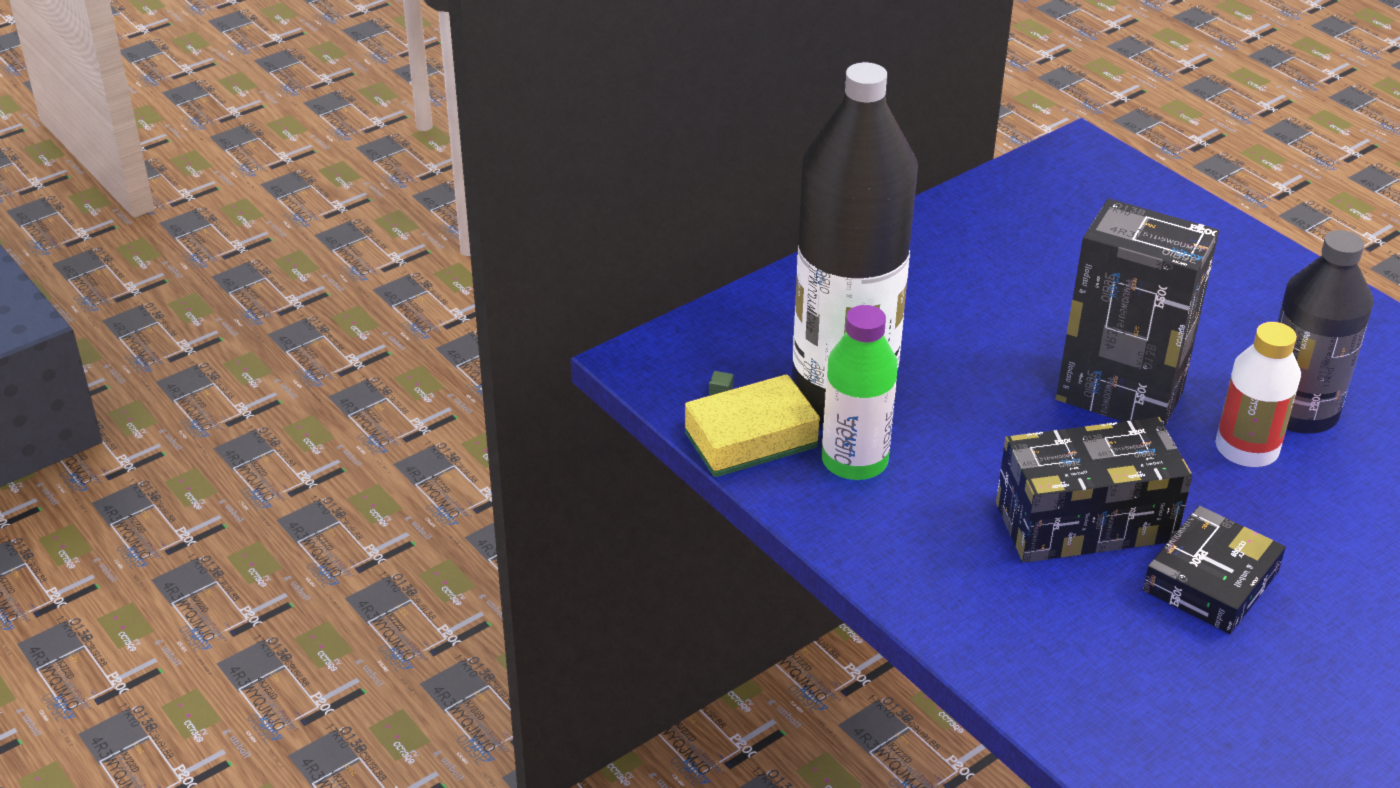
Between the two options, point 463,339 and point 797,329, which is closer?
point 797,329

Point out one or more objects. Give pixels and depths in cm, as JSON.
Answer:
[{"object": "block", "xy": [720, 383], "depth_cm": 159.1}, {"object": "bottle", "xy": [852, 227], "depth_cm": 144.2}]

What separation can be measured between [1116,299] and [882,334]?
202mm

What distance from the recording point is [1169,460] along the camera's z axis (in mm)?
1440

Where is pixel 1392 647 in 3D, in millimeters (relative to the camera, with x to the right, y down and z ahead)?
(506, 185, 1393)

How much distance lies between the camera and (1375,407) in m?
1.598

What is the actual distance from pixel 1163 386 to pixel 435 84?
2125 mm

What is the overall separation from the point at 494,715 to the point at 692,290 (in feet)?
2.256

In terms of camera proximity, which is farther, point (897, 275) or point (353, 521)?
point (353, 521)

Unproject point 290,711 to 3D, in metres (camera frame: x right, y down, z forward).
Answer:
(-0.496, 0.384, 2.307)

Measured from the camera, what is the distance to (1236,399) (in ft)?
4.963

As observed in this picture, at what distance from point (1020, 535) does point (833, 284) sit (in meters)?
0.240

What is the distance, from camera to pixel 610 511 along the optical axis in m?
1.993

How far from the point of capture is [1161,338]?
4.966ft

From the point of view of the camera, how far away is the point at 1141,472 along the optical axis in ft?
4.690

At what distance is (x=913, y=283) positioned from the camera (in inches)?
67.92

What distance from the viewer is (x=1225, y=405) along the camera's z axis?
153.4 cm

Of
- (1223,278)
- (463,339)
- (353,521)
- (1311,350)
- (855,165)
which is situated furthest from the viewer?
(463,339)
